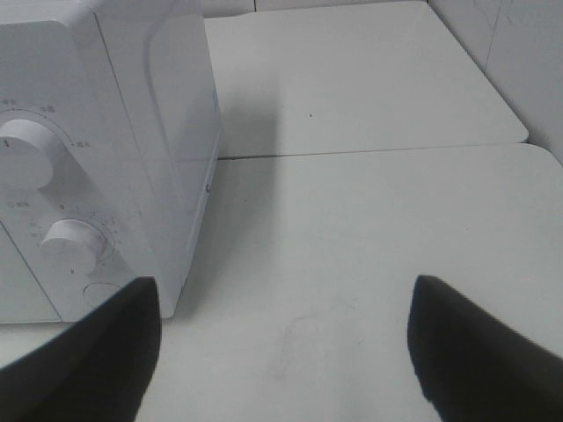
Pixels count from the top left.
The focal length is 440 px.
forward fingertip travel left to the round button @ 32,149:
0.13 metres
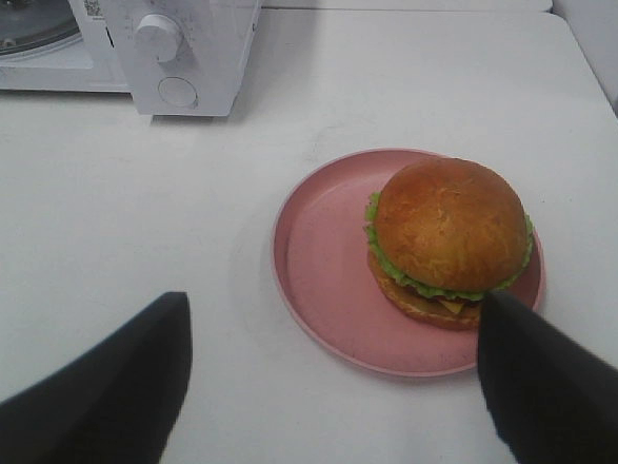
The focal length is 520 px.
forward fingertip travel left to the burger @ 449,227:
0.20 metres
